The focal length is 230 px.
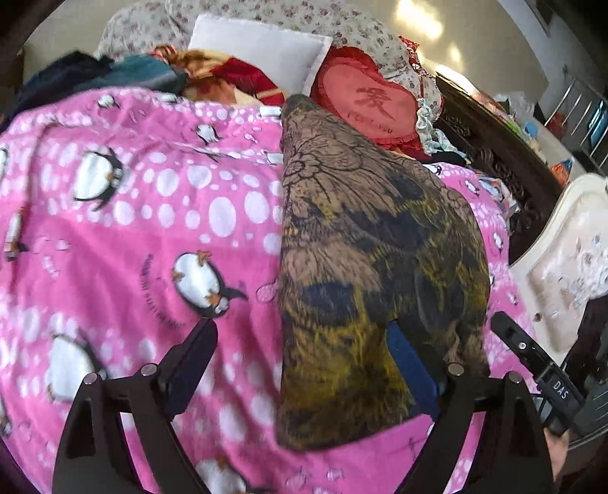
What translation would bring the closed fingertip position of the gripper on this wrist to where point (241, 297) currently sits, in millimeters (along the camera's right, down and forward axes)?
(-42, -6, 24)

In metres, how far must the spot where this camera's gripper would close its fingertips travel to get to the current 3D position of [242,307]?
0.05

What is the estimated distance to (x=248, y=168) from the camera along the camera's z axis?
17.0 centimetres

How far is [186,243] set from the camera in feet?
0.46

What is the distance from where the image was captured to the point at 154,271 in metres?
0.14

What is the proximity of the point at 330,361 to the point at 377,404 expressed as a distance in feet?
0.14

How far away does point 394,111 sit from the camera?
1.865 feet

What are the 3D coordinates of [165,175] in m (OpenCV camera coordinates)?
(-0.094, -0.055, 0.134)

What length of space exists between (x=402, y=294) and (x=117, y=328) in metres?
0.18

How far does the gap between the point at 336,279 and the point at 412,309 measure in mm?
56

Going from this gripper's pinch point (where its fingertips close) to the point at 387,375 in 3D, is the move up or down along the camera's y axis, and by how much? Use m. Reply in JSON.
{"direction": "down", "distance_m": 0.034}

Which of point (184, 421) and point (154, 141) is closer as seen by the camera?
point (184, 421)

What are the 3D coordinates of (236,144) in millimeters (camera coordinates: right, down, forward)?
(-90, -151, 285)

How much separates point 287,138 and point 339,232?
9.6cm

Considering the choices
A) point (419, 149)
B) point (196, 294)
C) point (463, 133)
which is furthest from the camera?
point (463, 133)

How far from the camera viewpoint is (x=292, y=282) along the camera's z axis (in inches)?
4.84

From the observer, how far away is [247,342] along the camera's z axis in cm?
14.3

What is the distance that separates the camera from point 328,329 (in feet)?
0.37

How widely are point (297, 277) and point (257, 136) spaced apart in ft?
0.84

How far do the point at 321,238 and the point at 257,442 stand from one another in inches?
5.21

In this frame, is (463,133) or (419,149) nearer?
(419,149)

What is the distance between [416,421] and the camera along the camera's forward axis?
13.6cm

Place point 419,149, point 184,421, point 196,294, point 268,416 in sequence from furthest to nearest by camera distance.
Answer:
1. point 419,149
2. point 196,294
3. point 268,416
4. point 184,421

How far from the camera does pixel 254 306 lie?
15.6 centimetres

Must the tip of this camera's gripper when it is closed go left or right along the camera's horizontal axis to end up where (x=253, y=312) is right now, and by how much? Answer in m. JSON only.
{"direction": "left", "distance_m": 0.033}

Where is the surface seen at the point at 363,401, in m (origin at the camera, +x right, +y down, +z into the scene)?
(0.034, 0.082, 0.110)

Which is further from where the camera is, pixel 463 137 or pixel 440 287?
pixel 463 137
